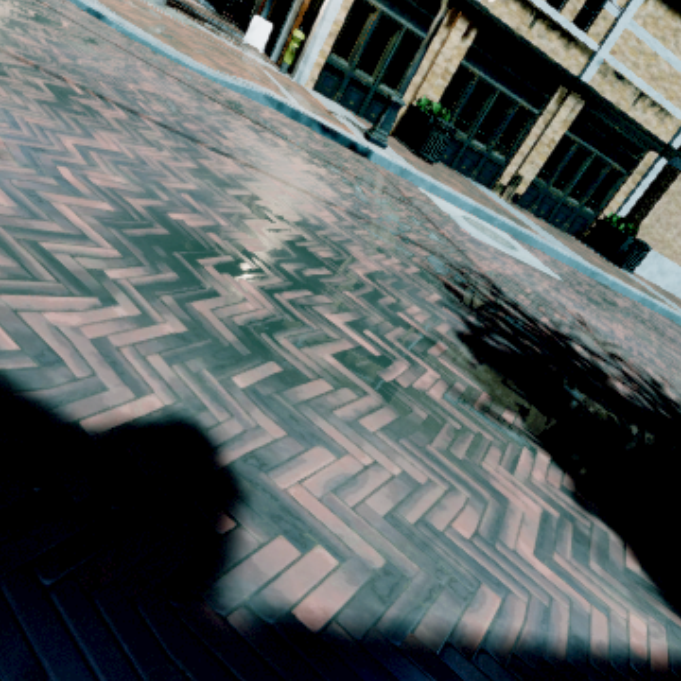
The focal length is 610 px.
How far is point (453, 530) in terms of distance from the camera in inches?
83.9

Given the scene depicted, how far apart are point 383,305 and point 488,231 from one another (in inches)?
274

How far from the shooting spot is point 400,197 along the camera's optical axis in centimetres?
859

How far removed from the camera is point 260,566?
4.97 ft

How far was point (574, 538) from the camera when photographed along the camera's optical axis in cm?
257

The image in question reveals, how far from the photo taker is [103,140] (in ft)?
12.9

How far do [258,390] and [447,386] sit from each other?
1.38 metres

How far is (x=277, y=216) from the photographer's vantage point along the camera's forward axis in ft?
14.8

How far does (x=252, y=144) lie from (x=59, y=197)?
378cm

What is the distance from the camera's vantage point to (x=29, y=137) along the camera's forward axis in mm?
3324

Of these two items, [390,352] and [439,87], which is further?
[439,87]

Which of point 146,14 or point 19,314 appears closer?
point 19,314

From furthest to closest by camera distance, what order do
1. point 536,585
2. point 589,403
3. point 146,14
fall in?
1. point 146,14
2. point 589,403
3. point 536,585

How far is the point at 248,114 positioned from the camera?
7.95m

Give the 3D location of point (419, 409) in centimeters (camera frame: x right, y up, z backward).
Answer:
(37, -34, -287)

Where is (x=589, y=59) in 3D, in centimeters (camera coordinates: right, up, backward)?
(644, 723, -1702)

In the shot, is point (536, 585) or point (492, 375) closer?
point (536, 585)

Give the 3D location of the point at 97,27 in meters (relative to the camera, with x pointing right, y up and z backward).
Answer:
(-3.04, 3.84, -7.80)

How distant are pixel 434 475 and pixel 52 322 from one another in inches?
59.9

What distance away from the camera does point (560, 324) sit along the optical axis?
6701 mm

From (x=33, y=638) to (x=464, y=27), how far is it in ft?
55.5

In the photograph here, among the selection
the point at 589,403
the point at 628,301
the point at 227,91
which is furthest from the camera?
the point at 628,301

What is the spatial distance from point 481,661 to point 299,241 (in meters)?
3.14
